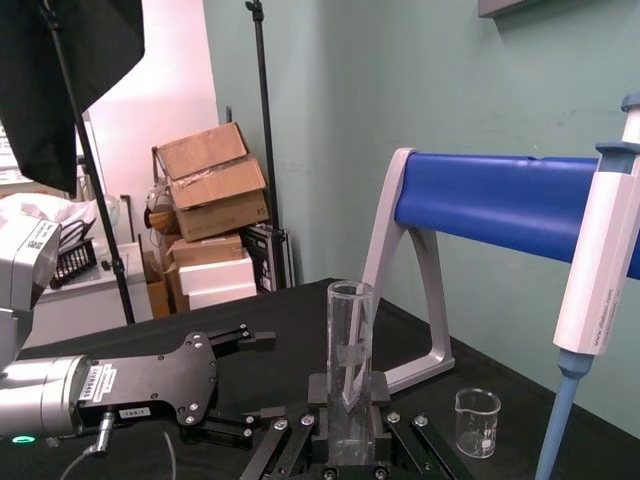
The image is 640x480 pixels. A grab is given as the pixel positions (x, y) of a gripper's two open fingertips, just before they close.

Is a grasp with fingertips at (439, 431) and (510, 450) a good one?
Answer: Yes

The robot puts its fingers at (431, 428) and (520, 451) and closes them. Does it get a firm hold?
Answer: Yes

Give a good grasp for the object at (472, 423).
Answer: [[443, 419], [510, 434]]

